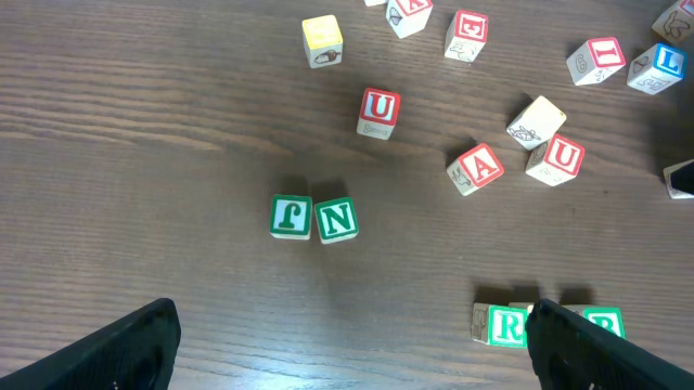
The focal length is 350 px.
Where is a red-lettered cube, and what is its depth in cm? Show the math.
Location: (475, 168)
Endpoints: (454, 182), (495, 156)
Apparent size = √((495 - 454)² + (182 - 156)²) = 49 px
Real size ≈ 3.8 cm
Depth = focal length · real size / apparent size = 350 · 3.8 / 49 = 27.1 cm
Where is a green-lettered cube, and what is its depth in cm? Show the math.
Location: (293, 207)
Endpoints: (289, 239), (292, 197)
Apparent size = √((292 - 289)² + (239 - 197)²) = 42 px
Real size ≈ 3.2 cm
Depth = focal length · real size / apparent size = 350 · 3.2 / 42 = 26.7 cm
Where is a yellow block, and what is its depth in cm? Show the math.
Location: (321, 28)
Endpoints: (304, 35), (338, 28)
Apparent size = √((338 - 304)² + (35 - 28)²) = 35 px
Real size ≈ 3.0 cm
Depth = focal length · real size / apparent size = 350 · 3.0 / 35 = 30.0 cm
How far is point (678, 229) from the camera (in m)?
0.319
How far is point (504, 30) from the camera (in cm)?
35.5
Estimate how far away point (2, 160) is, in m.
0.291
